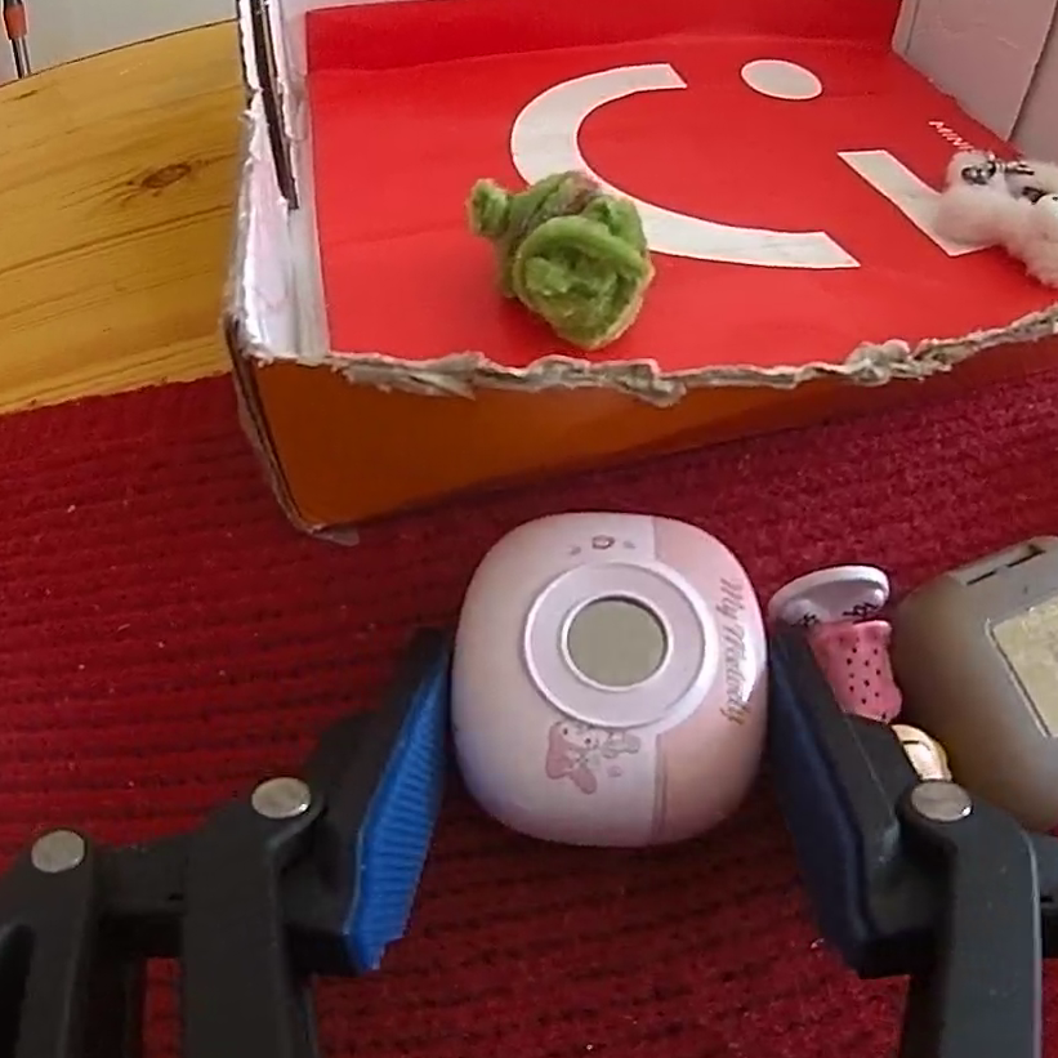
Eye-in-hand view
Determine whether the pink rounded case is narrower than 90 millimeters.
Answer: yes
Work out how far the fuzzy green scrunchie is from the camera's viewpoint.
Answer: 147 millimeters
